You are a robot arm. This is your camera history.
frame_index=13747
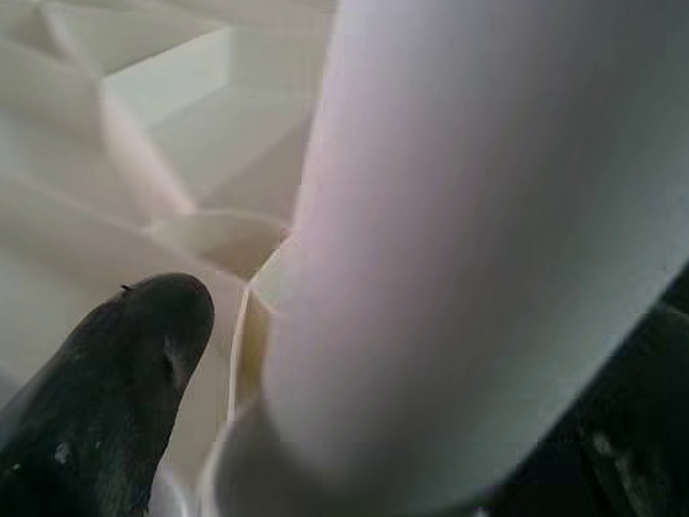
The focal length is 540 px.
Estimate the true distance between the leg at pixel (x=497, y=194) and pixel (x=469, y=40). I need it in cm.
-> 1.3 cm.
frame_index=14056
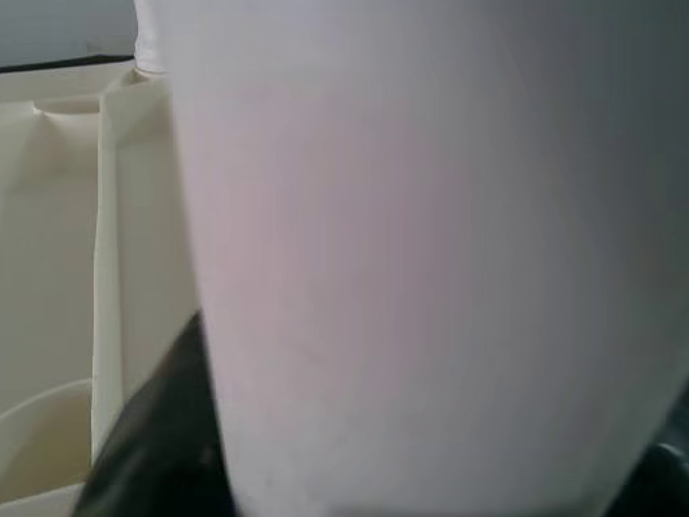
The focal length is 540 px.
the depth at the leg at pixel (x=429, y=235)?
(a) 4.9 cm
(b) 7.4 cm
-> (a) 4.9 cm
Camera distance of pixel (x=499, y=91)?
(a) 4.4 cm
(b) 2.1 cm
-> (a) 4.4 cm
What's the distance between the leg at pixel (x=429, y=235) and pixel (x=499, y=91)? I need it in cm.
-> 1.4 cm.
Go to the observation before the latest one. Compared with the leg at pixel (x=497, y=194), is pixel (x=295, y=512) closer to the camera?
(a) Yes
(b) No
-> (b) No
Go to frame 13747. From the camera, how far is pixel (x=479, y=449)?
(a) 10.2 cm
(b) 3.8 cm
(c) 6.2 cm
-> (c) 6.2 cm
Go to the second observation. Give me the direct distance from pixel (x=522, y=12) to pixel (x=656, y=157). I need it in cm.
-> 1.7 cm.
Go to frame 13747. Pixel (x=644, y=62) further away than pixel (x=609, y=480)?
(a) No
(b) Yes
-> (a) No
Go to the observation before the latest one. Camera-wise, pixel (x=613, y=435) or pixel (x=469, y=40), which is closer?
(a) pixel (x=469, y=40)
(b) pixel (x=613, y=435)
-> (a) pixel (x=469, y=40)
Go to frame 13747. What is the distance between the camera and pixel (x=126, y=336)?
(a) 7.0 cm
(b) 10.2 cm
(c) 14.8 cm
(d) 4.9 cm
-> (a) 7.0 cm
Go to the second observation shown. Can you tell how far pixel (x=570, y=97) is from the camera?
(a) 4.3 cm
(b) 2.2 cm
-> (a) 4.3 cm
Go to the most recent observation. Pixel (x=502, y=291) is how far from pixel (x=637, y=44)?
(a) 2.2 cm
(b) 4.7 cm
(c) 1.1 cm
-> (a) 2.2 cm
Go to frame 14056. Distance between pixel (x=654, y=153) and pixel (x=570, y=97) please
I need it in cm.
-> 0.9 cm.
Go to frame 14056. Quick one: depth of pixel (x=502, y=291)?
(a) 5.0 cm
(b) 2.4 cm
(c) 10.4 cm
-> (a) 5.0 cm
